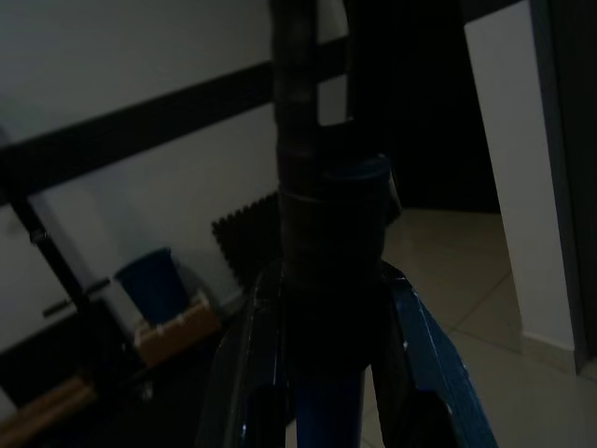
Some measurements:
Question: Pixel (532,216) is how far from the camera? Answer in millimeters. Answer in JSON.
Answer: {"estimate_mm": 892}

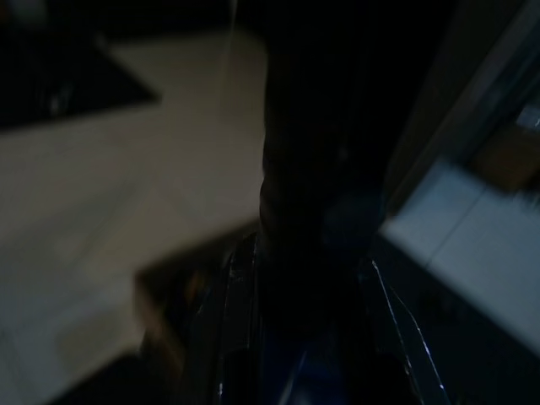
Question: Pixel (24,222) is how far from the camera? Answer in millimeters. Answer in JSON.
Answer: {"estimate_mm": 809}

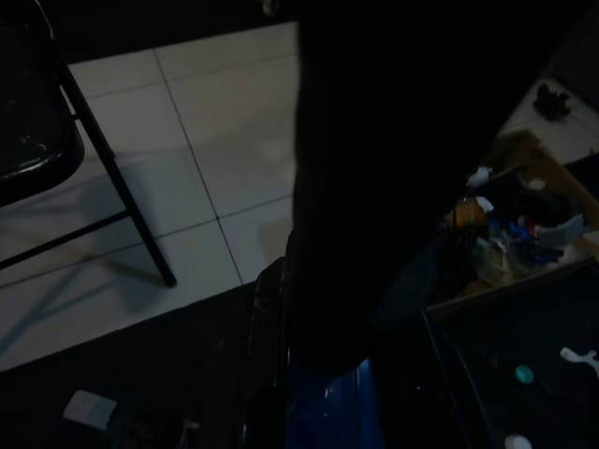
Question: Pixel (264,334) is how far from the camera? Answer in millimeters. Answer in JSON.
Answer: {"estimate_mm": 73}

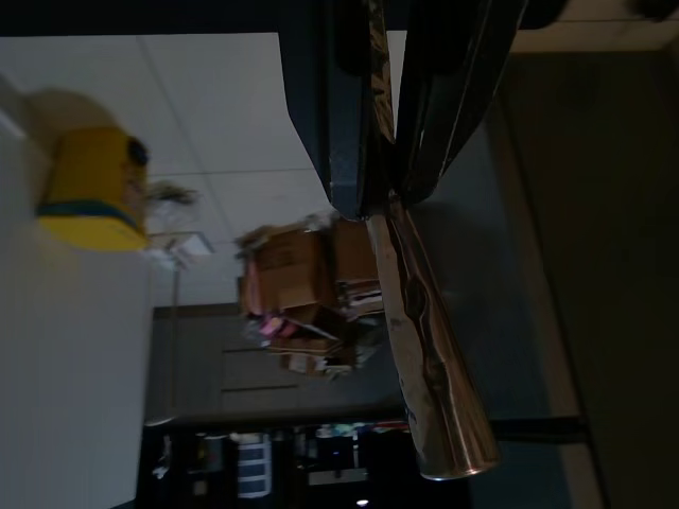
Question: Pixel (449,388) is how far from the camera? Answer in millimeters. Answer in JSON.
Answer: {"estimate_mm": 79}

